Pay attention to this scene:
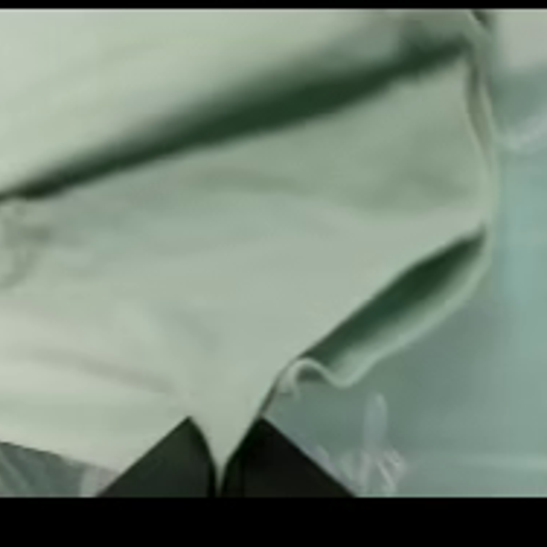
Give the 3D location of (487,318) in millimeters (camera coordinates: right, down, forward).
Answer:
(81, 17, 261)

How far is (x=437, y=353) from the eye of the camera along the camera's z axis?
0.274 meters

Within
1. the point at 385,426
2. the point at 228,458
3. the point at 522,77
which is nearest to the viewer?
the point at 228,458

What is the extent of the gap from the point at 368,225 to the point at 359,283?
2.6 cm

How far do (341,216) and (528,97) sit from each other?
0.078 m

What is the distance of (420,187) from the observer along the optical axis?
10.31 inches

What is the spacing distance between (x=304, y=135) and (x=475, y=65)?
0.068m

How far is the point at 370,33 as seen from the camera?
0.829 ft

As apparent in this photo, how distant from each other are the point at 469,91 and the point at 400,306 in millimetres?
86

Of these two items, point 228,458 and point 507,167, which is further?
point 507,167

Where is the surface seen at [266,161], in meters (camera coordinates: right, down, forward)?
(-0.003, -0.047, 0.280)

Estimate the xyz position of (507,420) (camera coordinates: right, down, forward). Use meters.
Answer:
(0.090, 0.057, 0.264)

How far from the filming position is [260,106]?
27.5cm

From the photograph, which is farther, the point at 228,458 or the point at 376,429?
the point at 376,429

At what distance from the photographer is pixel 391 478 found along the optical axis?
0.295 metres

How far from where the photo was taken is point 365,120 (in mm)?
265

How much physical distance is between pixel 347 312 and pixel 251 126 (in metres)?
0.088

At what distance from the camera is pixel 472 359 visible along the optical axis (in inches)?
10.50

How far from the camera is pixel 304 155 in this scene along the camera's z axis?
0.901 ft

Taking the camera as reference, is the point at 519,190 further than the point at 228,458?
Yes

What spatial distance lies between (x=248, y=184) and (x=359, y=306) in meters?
0.070

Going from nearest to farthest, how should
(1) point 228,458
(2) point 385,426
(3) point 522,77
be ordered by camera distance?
(1) point 228,458 → (3) point 522,77 → (2) point 385,426

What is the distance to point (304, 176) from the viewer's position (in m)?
0.276
